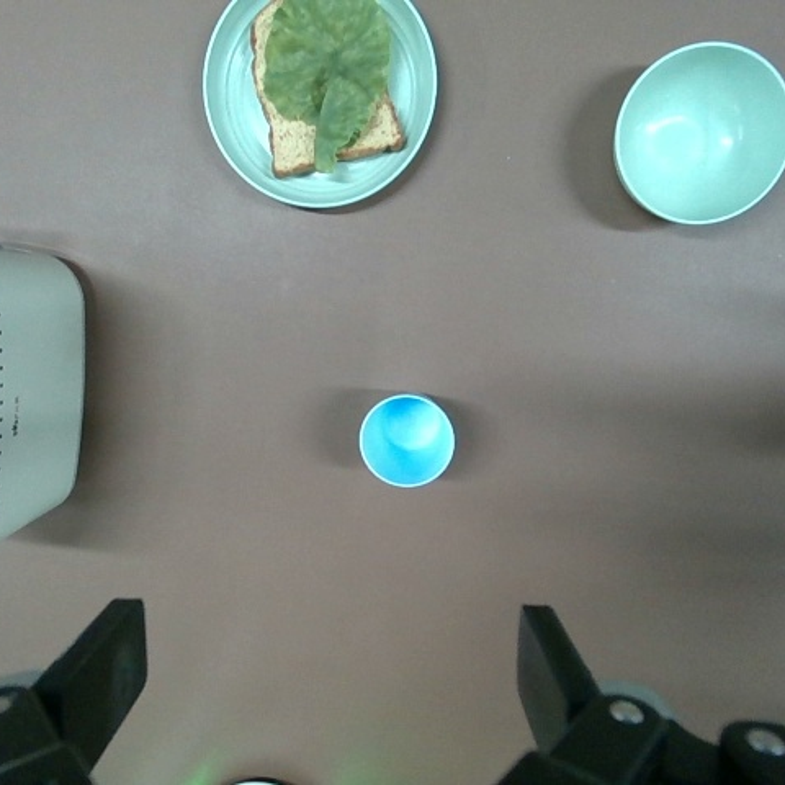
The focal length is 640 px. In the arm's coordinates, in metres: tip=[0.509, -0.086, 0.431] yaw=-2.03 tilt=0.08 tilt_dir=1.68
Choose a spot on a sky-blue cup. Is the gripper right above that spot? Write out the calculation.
Sky-blue cup: at (406, 432)
Spot straight below the gripper: (394, 405)
Offset right in the picture ~ 0.010 m
Offset up in the picture ~ -0.026 m
Picture right, in the arm's axes = (cos(yaw), sin(yaw)) = (cos(-2.03), sin(-2.03)) = (-0.443, -0.896)
Picture up, in the arm's axes = (-sin(yaw), cos(yaw)) = (0.896, -0.443)
Move = offset right * picture right + offset up * picture up = 0.010 * (-0.443, -0.896) + (-0.026) * (0.896, -0.443) = (-0.028, 0.003) m
Goal = tip + move = (0.509, -0.086) + (-0.028, 0.003) = (0.481, -0.083) m
Length of the move = sqrt((-0.028)**2 + 0.003**2) = 0.028 m
Lined up (within 0.02 m)? 0.028 >= 0.02, so no
